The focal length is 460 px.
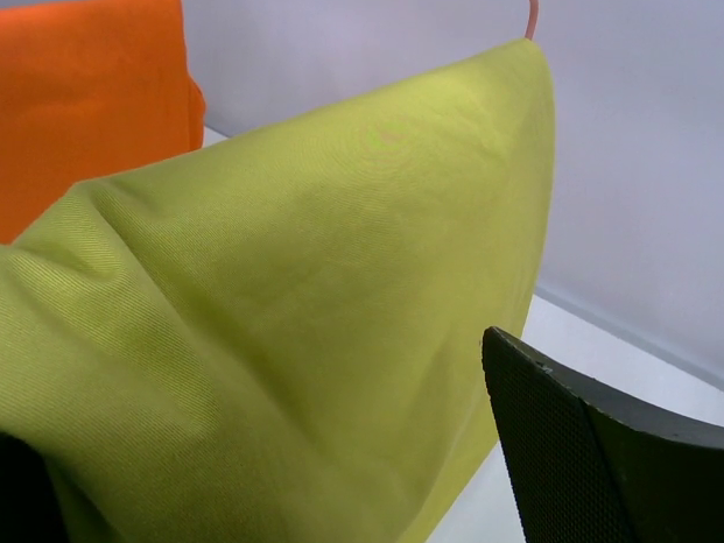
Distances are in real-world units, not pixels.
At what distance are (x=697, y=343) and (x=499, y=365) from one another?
54.9cm

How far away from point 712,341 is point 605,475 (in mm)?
588

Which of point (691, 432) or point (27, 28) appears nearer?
point (691, 432)

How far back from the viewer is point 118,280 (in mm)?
96

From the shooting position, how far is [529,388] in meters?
0.11

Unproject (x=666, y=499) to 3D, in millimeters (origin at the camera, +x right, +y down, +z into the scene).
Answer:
(42, 31, 61)

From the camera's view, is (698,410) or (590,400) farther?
(698,410)

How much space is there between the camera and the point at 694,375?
0.55 metres

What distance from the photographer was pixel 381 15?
492 mm

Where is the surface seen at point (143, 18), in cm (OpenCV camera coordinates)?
(-17.9, -20.8, 37.1)

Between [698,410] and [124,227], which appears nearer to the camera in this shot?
[124,227]

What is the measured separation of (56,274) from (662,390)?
1.995 feet

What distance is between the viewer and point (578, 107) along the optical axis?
447mm

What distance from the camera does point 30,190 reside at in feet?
1.12

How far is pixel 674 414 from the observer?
82mm

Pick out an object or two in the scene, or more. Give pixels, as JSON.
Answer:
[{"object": "yellow-green trousers", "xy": [292, 283]}]

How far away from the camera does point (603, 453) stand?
0.253ft

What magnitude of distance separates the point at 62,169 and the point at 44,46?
8.7 cm
